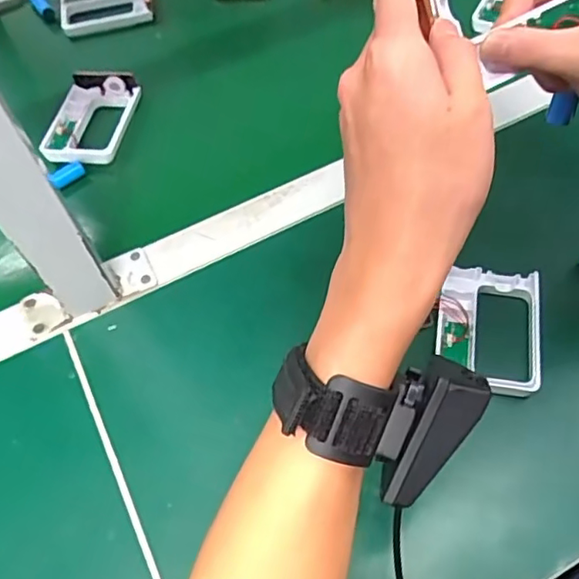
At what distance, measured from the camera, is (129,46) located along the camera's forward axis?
0.650 metres

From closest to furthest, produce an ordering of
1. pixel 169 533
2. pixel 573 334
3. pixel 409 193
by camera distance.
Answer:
pixel 409 193
pixel 169 533
pixel 573 334

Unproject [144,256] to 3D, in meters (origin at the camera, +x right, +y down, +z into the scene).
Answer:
(-0.114, -0.026, 0.476)

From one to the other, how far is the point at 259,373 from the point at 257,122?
0.329 meters

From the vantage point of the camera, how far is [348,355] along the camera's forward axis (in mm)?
240

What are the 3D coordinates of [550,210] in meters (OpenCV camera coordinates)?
(0.212, -0.064, 0.479)

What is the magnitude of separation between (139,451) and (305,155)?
39.4 centimetres

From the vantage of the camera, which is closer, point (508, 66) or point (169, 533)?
point (508, 66)

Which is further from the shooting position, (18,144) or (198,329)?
(198,329)

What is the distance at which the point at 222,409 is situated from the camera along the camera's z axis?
1.319 feet

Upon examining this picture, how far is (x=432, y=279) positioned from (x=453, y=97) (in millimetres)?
74

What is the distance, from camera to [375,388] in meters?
0.242

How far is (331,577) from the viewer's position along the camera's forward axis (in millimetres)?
254

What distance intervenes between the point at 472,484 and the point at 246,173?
17.46 inches

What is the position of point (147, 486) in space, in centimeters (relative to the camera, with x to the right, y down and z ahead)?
(-8.9, 12.4, 38.0)

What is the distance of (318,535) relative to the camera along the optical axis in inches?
9.88

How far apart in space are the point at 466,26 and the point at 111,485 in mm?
531

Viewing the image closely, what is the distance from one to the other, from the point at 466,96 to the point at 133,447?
294 mm

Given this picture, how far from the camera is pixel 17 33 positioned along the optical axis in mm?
719

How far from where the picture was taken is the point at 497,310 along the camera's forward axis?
436 millimetres

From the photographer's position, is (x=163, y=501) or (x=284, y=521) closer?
(x=284, y=521)

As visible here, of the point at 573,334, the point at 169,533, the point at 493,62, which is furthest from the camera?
the point at 573,334

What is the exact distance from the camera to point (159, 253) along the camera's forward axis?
478 mm
